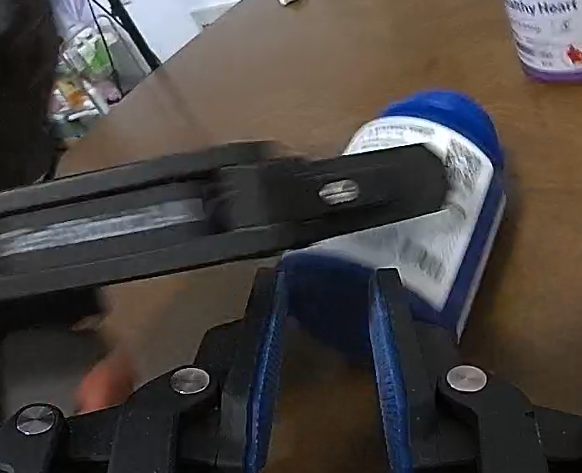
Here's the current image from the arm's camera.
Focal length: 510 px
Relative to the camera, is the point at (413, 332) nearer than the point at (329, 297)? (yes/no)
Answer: Yes.
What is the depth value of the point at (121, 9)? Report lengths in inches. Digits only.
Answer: 35.7
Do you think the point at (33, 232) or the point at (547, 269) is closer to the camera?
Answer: point at (33, 232)
